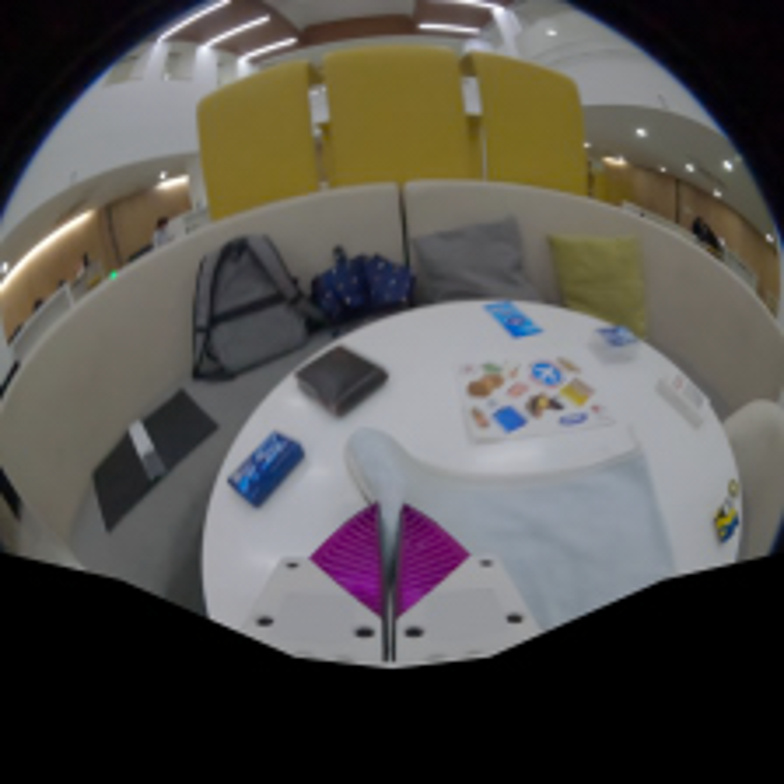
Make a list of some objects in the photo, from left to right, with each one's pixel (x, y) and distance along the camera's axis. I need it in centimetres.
- gray backpack: [250, 309], 91.4 cm
- blue tissue pack: [278, 453], 33.8 cm
- black wallet: [337, 379], 42.5 cm
- gray pillow: [481, 260], 97.3 cm
- blue card: [505, 313], 56.6 cm
- sticker sheet: [533, 393], 40.0 cm
- yellow pillow: [600, 278], 88.3 cm

